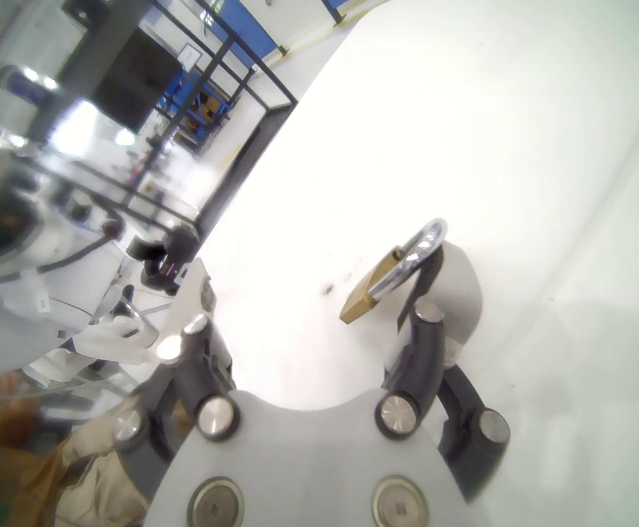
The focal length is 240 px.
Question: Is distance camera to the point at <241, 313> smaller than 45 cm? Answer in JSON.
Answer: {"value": true}

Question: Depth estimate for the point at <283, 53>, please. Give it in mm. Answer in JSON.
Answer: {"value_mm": 3227}

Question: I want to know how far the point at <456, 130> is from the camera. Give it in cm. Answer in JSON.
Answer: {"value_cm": 17.7}

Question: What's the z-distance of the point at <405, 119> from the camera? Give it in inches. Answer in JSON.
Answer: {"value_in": 8.7}

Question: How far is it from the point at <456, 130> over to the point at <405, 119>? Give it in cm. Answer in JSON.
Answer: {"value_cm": 5.9}

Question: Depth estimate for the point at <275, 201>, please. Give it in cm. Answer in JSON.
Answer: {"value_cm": 32.5}

